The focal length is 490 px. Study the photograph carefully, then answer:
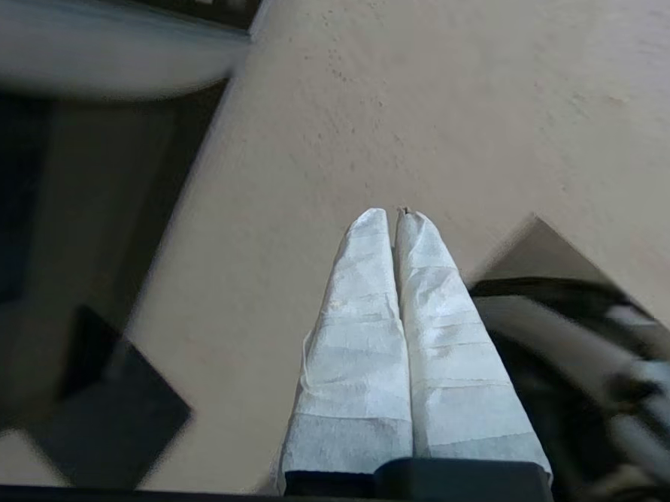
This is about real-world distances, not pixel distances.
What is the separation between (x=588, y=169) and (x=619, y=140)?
0.078 feet

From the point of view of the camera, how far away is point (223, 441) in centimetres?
47.6

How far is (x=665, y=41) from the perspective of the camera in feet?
0.89

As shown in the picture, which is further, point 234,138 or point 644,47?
point 234,138

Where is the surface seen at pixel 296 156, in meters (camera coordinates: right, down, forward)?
(-0.028, -0.070, 0.360)

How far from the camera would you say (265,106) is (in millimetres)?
357

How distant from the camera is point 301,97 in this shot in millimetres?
344

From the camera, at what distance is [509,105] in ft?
1.00

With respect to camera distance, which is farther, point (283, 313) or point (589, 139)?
point (283, 313)

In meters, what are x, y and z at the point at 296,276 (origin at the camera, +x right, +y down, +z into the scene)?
(-0.031, 0.020, 0.390)

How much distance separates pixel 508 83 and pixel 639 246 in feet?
0.43

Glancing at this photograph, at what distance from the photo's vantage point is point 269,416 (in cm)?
44.4

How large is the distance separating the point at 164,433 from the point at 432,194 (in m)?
0.38

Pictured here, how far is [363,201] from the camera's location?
35.1 centimetres

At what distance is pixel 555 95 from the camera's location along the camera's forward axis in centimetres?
29.5

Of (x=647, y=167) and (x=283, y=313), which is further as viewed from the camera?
(x=283, y=313)

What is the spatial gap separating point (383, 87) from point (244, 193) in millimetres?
138

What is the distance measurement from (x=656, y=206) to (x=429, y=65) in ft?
0.54

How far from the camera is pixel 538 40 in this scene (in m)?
0.29

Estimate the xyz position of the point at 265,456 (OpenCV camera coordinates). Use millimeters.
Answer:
(-66, 196, 461)

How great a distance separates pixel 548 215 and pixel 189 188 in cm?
27.8
